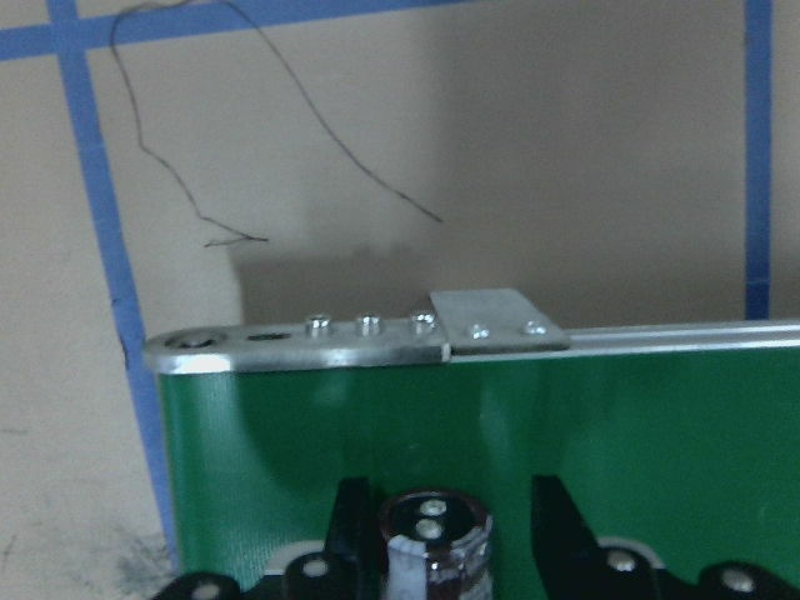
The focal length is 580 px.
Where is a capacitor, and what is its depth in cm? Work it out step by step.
Location: (434, 530)
Edge pixels: (386, 544), (489, 544)
Size in pixels = 489 − 386 = 103 px
Real size ≈ 2.5 cm
Distance from the camera = focal length × real size / size in pixels = 580 × 2.5 / 103 = 14.1 cm
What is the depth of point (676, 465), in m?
0.167
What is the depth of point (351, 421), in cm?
15.8
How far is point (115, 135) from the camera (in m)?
0.207
